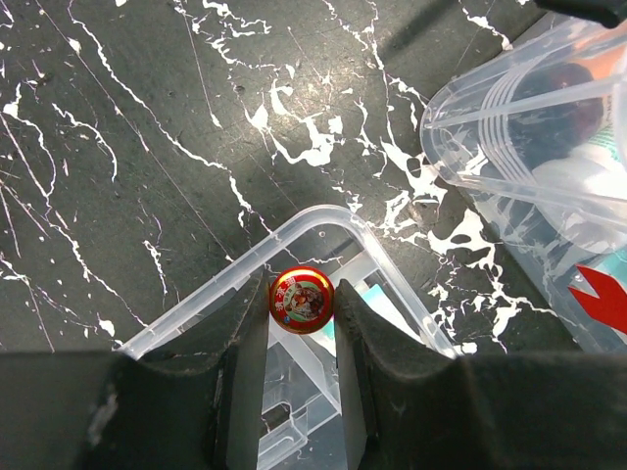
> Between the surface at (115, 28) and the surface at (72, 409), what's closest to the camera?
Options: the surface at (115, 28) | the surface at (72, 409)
the surface at (72, 409)
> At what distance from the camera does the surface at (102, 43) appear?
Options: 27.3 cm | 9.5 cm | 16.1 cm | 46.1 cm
16.1 cm
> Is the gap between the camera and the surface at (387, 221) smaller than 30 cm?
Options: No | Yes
Yes
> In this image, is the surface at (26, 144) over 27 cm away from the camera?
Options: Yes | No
No
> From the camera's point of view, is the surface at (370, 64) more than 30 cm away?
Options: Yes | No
No
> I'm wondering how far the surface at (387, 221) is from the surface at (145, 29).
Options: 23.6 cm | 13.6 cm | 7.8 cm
13.6 cm
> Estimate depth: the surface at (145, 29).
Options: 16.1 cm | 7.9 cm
16.1 cm
